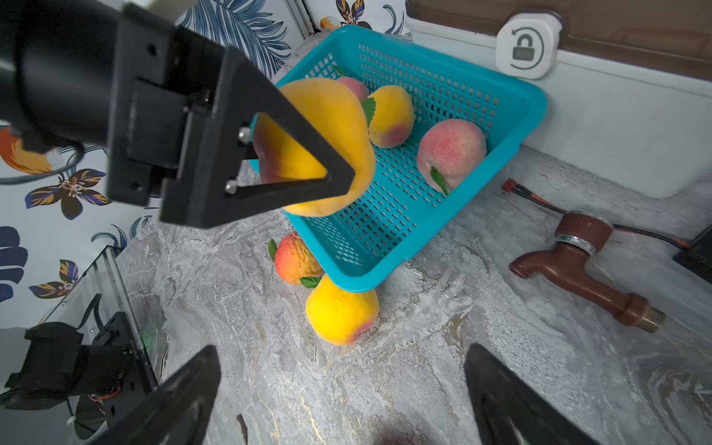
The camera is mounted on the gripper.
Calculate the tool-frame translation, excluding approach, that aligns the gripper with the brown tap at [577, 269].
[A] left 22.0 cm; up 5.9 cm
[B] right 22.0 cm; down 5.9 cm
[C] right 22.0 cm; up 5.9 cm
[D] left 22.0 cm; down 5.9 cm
B
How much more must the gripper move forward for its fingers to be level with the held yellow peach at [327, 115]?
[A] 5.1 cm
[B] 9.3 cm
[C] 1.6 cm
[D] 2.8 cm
B
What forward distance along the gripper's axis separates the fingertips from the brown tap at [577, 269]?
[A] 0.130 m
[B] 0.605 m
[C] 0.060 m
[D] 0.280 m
A
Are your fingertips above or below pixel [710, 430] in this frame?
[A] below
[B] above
B
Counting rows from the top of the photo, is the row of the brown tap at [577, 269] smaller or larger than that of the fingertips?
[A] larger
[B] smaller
B
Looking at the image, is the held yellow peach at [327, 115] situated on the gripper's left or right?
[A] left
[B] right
A
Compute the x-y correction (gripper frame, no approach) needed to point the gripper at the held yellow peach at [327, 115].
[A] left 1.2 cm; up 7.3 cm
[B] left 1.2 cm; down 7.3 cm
A
